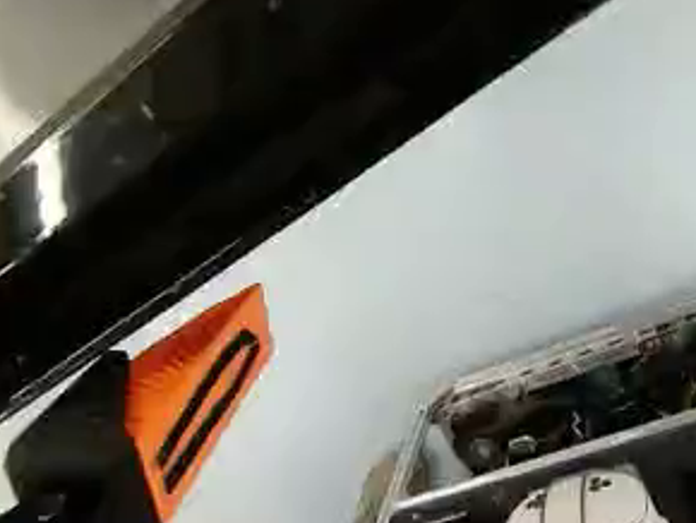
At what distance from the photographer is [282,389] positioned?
46.25 inches

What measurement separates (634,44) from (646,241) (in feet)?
1.015

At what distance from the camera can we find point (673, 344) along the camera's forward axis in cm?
81.7

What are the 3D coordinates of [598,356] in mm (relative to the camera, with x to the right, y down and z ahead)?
(392, 154, 878)

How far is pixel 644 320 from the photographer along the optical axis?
86.4 centimetres

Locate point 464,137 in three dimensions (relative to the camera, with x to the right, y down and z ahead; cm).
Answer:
(17.7, -19.1, 87.1)

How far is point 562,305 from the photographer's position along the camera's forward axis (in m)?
0.926

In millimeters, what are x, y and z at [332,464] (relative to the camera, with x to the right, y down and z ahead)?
(-19, 380, 1208)

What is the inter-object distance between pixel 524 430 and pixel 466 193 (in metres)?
0.381

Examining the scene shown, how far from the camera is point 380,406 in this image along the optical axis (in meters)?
1.120

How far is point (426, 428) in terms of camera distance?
935 mm

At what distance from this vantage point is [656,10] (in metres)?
0.702

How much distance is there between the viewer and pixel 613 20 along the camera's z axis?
732 millimetres

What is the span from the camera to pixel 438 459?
3.199ft
